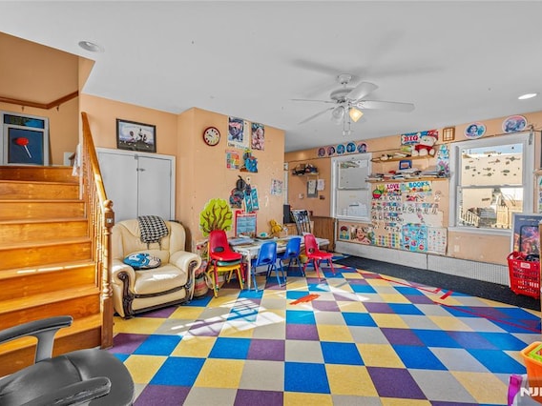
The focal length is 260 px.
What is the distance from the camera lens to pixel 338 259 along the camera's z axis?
562 cm

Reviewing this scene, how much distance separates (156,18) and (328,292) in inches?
143

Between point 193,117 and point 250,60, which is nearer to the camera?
point 250,60

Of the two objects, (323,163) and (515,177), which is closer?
(515,177)

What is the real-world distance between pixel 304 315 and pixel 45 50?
19.0ft

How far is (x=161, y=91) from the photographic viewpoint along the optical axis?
3267mm

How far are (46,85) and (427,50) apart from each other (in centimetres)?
554

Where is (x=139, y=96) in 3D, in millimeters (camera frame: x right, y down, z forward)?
(-1751, -1421, 3474)

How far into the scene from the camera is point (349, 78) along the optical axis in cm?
275

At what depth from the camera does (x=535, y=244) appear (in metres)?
3.74

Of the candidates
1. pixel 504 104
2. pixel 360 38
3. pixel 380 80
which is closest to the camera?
pixel 360 38

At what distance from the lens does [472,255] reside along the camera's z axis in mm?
4398

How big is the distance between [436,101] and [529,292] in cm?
292

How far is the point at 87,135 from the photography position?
2970mm

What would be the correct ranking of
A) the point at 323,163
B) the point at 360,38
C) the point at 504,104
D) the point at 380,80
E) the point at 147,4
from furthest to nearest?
the point at 323,163, the point at 504,104, the point at 380,80, the point at 360,38, the point at 147,4

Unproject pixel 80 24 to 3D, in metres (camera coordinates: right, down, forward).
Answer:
(-1.46, -1.37, 2.00)

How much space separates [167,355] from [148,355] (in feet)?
0.54

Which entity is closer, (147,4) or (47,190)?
(147,4)

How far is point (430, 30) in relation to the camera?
6.59 ft

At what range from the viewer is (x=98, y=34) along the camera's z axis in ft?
7.00

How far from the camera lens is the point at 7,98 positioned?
13.1ft

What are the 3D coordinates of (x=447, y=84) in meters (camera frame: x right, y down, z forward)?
(2.02, -1.36, 2.95)

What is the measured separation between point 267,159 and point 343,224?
2.60 meters
